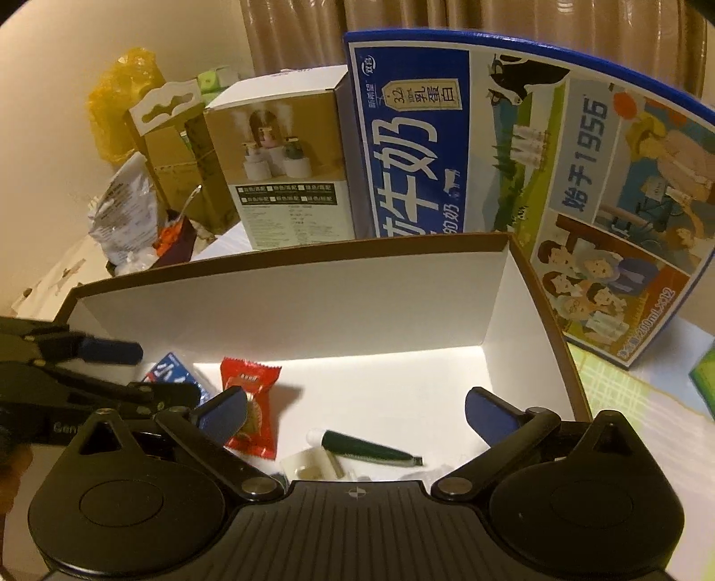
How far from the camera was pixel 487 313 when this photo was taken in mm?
231

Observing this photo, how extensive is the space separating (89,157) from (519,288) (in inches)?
63.95

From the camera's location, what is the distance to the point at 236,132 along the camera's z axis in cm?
26.4

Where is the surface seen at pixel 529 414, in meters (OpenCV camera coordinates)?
(0.053, 0.032, 0.089)

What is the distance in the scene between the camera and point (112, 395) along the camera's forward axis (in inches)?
4.87

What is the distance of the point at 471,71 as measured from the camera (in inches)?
6.01

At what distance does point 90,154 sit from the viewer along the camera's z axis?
0.981 metres

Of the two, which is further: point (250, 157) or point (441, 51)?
point (250, 157)

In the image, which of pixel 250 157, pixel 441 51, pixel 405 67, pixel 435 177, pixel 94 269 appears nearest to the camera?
pixel 441 51

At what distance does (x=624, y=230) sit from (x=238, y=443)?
312mm

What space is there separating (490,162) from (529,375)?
13.7 centimetres

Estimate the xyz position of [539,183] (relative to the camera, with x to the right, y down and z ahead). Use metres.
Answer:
(0.118, -0.081, 0.180)

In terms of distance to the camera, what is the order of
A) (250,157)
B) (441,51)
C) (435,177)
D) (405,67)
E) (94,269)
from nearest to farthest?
(441,51), (405,67), (435,177), (250,157), (94,269)

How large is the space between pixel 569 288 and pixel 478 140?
0.129m

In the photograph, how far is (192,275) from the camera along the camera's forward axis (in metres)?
0.203

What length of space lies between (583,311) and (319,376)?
0.727 ft

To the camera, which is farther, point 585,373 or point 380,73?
point 585,373

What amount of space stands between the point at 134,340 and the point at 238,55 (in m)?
1.727

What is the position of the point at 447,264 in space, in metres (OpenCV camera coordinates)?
(0.056, -0.027, 0.196)

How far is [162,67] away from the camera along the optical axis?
101.9 centimetres

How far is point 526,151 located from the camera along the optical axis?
0.171m

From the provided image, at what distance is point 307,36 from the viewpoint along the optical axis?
1.093 metres
